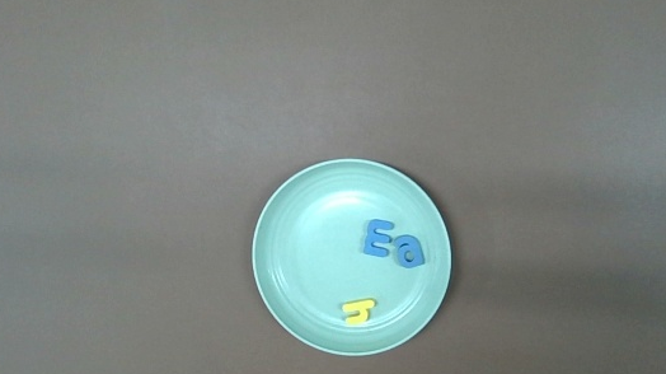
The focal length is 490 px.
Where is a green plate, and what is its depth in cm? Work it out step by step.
Location: (314, 267)
Edges: (253, 256), (450, 256)
Size in the image = 450 - 253 = 197 px
True size ≈ 19.9 cm
Distance = focal length · true size / size in the image = 490 · 19.9 / 197 = 49.5 cm
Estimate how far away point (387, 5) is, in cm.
48.0
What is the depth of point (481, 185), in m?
0.490
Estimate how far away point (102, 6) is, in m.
0.519
